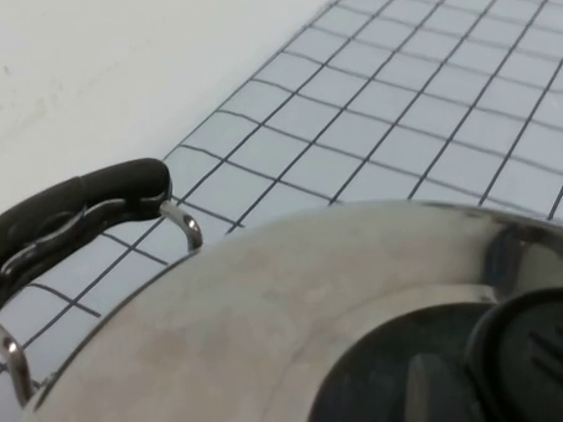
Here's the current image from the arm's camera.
**Question:** Please tell me whether the spot at 443,185 or the spot at 45,113 is farther from the camera.
**Answer:** spot at 443,185

**Question:** Please tell me whether the spot at 528,310 or the spot at 294,353 is farther from the camera.
**Answer:** spot at 294,353

**Question:** Please tell me whether the spot at 345,41 or the spot at 63,165 is farther from the camera.
**Answer:** spot at 345,41

**Question:** Where along the depth axis is the spot at 390,67, counting from the camera, in centimeters?
**Answer:** 67.3

**Question:** How far off is the spot at 528,310 from the spot at 443,185, in centimeters?
**Answer:** 43.5

